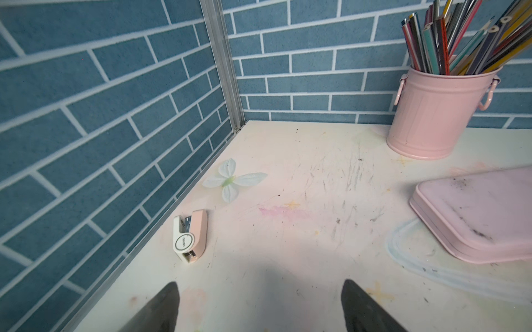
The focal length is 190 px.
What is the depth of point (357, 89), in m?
0.405
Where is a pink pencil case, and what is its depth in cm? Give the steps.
Location: (473, 210)
Edge pixels: (469, 175), (479, 263)
Size in pixels = √((479 - 469)² + (263 - 175)²) = 89 px
Real size ≈ 10.0 cm
Depth = focal length · real size / size in pixels = 190 · 10.0 / 89 = 21.3 cm
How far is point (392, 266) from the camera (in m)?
0.198
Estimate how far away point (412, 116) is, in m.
0.280
